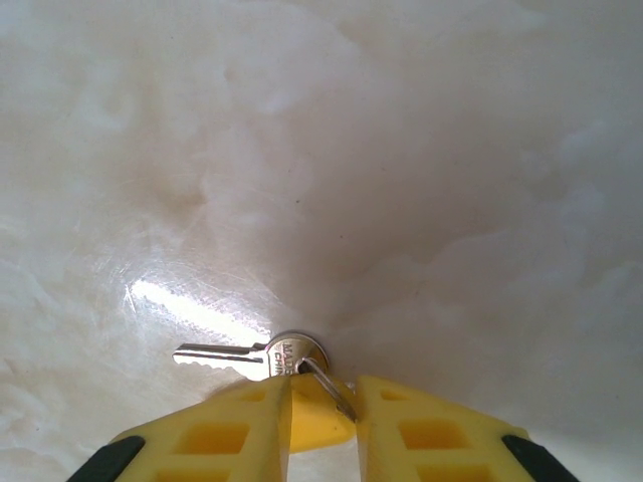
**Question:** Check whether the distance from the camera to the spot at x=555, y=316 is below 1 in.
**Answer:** No.

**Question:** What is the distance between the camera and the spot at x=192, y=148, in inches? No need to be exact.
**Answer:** 4 in.

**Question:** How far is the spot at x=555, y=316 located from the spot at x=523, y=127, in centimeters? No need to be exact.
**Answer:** 4 cm.

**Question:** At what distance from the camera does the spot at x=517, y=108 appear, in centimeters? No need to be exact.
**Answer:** 8 cm.

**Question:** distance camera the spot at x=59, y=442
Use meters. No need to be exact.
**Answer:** 0.13 m.

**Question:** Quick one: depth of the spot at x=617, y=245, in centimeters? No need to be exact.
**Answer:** 8 cm.

